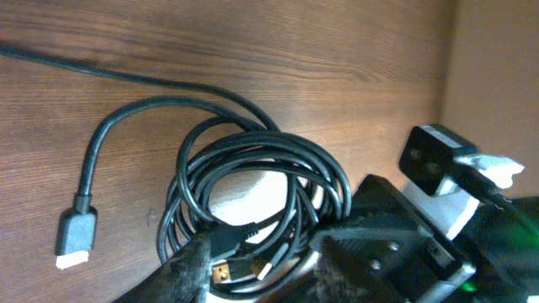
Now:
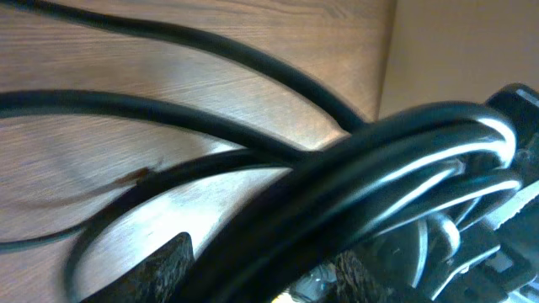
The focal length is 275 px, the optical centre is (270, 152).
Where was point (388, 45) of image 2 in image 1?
[440, 110]
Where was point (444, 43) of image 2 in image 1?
[508, 109]
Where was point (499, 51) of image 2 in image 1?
out of view
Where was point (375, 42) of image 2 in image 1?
[420, 106]
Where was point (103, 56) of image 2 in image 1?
[104, 114]
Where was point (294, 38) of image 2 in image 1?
[313, 101]
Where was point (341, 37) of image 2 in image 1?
[374, 101]
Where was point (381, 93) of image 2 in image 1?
hidden
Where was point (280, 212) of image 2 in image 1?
moved
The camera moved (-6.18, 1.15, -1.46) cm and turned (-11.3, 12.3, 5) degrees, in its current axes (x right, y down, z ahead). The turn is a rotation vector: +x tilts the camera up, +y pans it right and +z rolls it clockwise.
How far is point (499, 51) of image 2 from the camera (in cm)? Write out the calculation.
Same point in image 1: out of view, so can't triangulate
Depth by eye: about 67.4 cm
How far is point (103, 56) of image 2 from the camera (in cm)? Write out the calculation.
Same point in image 1: (104, 114)
Lens distortion: small
Without the rotation = (104, 114) rotated by (11.3, -12.3, -5) degrees = (-8, 65)
Parallax in x = -8 - 103 = -111 px
Pixels from centre = -8 - 270 = -278 px
Depth = (focal length * move right - pixels from centre * move ahead) / parallax = (275 * (-6.18) - (-278) * (-1.46)) / (-111) = (-1699.5 - 405.88) / (-111) = -2105.38 / (-111) = 19.0 cm
